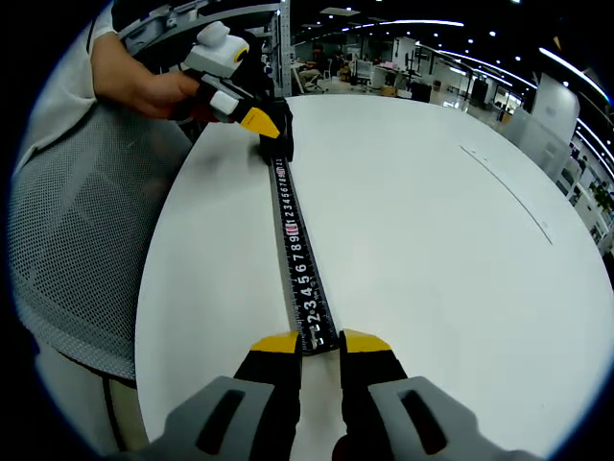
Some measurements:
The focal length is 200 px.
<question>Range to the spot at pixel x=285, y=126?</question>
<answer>Approx. 231 millimetres.</answer>
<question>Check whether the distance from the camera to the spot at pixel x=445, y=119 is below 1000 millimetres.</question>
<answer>Yes.</answer>
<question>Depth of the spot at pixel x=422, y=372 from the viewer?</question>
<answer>Approx. 108 millimetres.</answer>
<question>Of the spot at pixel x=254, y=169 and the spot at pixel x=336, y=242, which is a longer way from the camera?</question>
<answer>The spot at pixel x=254, y=169.</answer>
